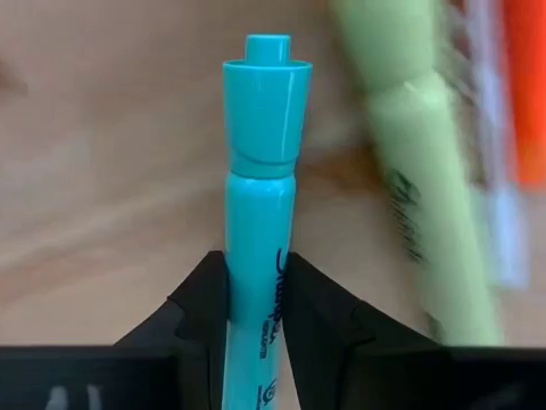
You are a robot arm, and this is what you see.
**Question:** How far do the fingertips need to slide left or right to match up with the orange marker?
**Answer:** Centering the tool tip on the orange marker calls for a sideways translation of 0.062 metres right.

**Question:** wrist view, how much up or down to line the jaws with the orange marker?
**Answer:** From the hand camera's perspective, the orange marker is offset from the gripper centerline by 0.061 metres up.

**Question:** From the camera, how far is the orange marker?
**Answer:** Relative to the camera, the orange marker sits at a depth of 0.082 metres.

